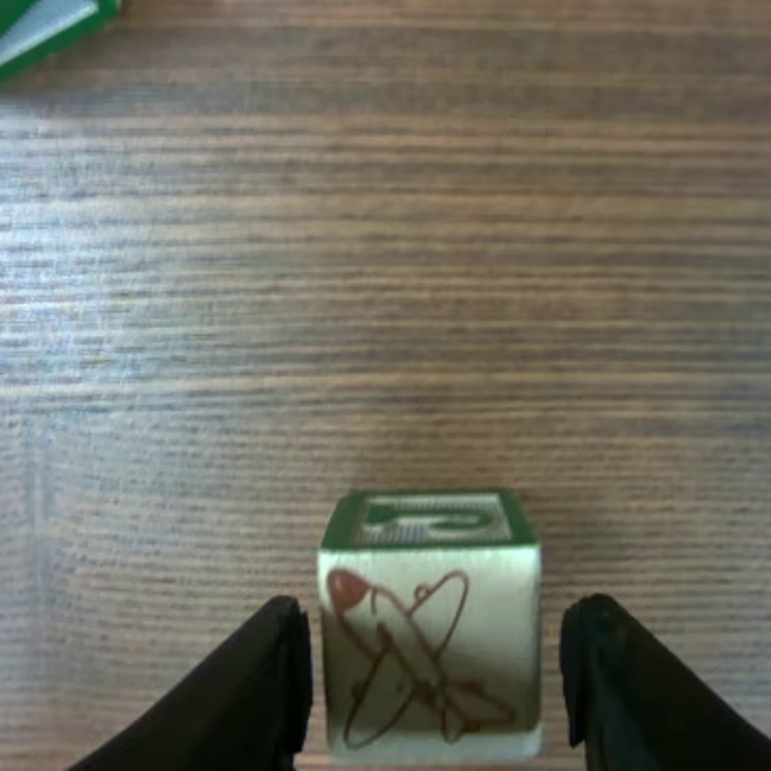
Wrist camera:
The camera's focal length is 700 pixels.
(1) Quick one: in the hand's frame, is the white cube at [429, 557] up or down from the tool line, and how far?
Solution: 0.014 metres up
